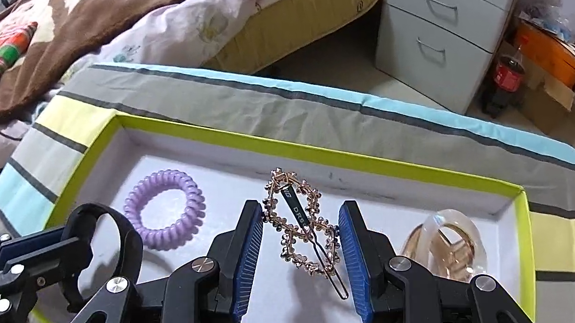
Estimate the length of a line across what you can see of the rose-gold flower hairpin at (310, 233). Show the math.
Real size ≈ 2.4 cm
Edges: (282, 247), (332, 224)
Apparent size = √((332 − 282)² + (247 − 224)²) = 55 px
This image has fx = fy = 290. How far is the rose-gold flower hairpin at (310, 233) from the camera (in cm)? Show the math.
Distance from the camera = focal length × real size ÷ apparent size = 290 × 2.4 ÷ 55 = 12.7 cm
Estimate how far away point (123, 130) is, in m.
0.185
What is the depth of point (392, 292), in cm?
7.0
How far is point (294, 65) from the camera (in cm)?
101.9
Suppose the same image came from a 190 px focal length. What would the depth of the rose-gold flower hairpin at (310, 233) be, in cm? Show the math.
Distance from the camera = focal length × real size ÷ apparent size = 190 × 2.4 ÷ 55 = 8.3 cm
